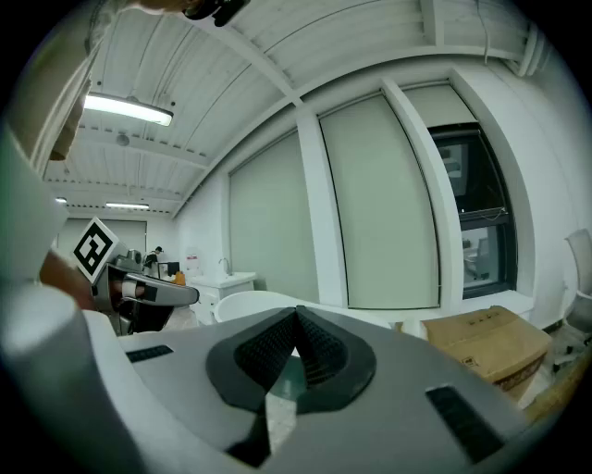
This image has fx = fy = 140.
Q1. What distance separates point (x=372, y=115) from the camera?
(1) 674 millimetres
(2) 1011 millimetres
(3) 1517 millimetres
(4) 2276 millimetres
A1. 2

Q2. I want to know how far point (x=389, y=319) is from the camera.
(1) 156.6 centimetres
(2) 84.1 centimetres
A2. 2

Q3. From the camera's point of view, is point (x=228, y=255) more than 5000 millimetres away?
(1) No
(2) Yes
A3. 1

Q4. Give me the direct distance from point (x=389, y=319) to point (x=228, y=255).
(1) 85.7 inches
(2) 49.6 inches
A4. 1

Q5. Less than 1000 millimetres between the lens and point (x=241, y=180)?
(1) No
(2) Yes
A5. 1

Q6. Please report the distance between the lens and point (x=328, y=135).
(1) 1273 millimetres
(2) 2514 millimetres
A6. 1

